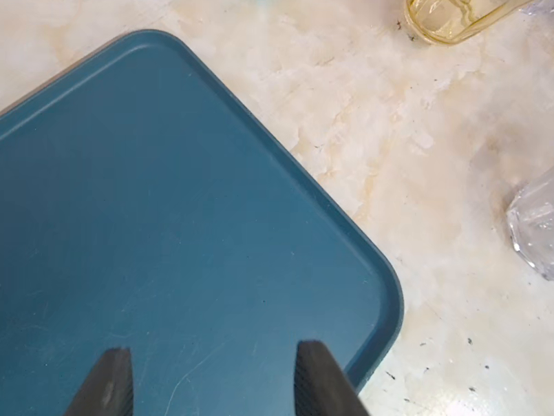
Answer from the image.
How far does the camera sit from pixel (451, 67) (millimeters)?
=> 405 mm
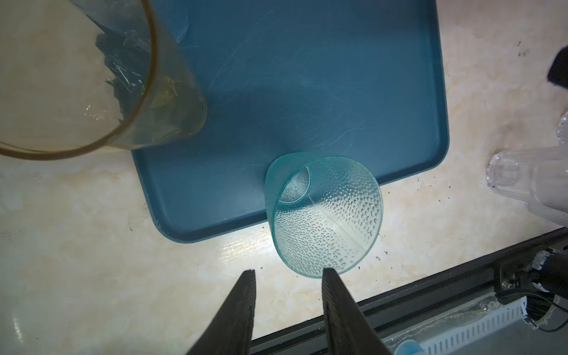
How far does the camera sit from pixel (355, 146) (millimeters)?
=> 253 mm
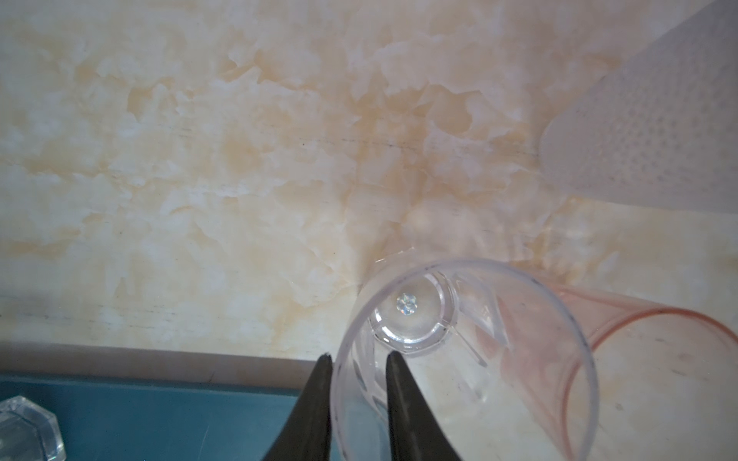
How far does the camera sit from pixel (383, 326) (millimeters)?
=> 164 mm
